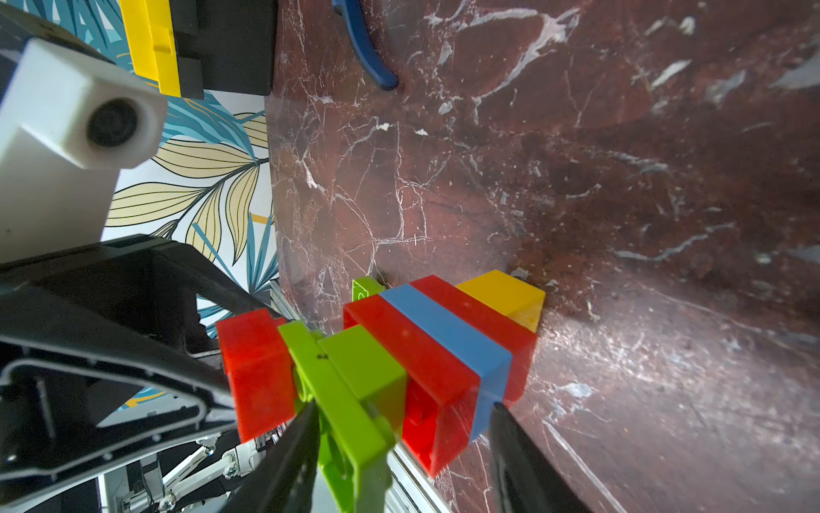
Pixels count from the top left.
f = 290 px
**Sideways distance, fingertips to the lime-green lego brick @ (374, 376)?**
Left 1.0 cm

